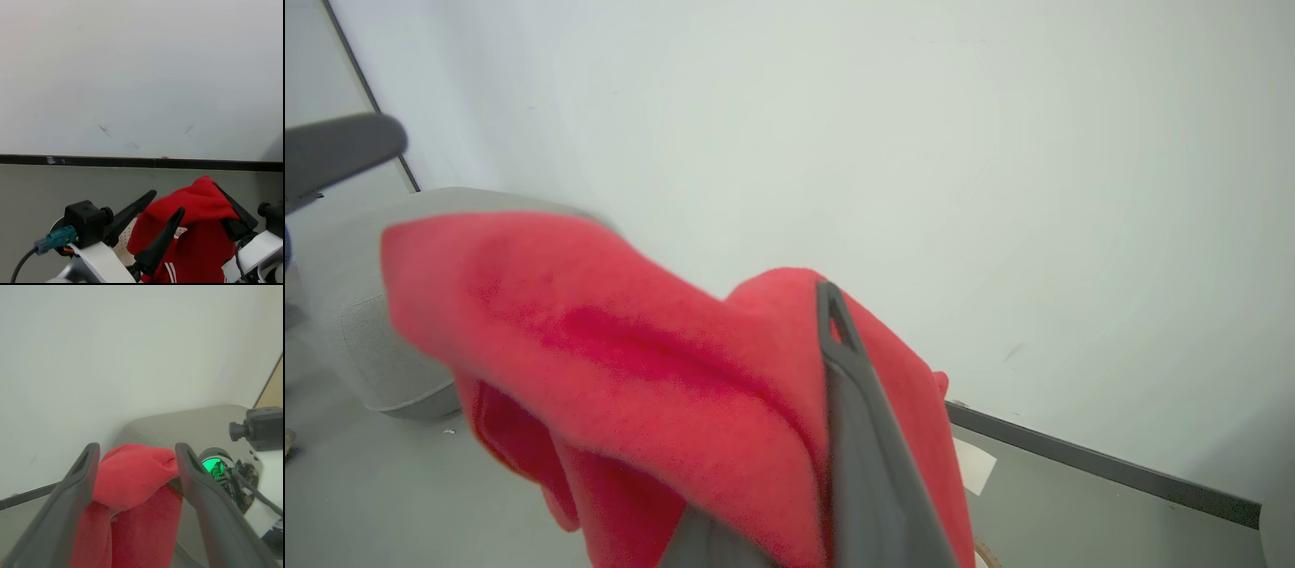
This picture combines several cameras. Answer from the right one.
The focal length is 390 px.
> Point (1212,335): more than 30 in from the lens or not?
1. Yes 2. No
2. No
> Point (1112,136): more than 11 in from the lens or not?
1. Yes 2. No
1. Yes
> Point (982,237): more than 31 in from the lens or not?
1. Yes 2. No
2. No
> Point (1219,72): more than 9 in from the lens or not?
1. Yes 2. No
1. Yes
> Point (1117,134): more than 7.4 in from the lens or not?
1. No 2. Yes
2. Yes
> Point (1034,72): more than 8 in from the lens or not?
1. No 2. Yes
2. Yes
